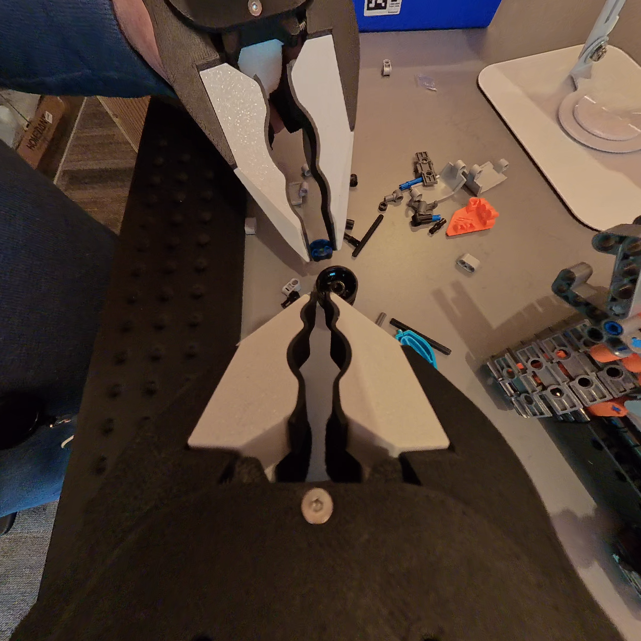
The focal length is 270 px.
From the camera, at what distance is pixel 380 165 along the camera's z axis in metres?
0.255

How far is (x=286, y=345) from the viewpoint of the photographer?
9.4cm

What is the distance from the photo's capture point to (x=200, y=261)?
201 millimetres

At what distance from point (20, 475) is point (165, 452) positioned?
0.218 m

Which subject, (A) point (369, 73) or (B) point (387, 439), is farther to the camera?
(A) point (369, 73)

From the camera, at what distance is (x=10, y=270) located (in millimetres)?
152

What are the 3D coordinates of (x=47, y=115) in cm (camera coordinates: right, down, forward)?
(-175.2, -132.1, 172.9)

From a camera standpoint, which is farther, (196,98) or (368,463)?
(196,98)

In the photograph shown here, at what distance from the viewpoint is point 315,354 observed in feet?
0.647

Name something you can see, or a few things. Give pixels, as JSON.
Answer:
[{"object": "small black wheel", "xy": [336, 285]}]

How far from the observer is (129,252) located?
0.206 meters

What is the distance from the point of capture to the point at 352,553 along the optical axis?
0.044m

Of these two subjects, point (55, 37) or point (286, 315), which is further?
point (55, 37)

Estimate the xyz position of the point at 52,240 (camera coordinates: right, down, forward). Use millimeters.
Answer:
(-177, -53, 178)

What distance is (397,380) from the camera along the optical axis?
0.081m

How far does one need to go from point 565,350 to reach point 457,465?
0.132m

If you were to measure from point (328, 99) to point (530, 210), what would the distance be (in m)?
0.202

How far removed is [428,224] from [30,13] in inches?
12.66
